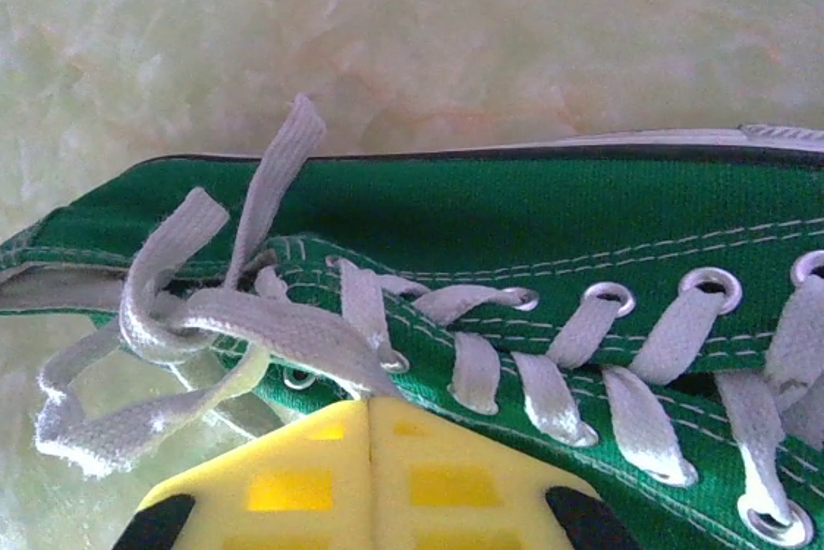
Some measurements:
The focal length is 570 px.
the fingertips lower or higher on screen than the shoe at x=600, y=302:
lower
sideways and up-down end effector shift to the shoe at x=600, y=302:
0.042m to the right, 0.013m up
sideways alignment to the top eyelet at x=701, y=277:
0.059m to the right
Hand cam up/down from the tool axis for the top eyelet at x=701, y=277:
up
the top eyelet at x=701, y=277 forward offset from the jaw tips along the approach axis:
0.016m
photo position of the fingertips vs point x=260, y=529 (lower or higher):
higher
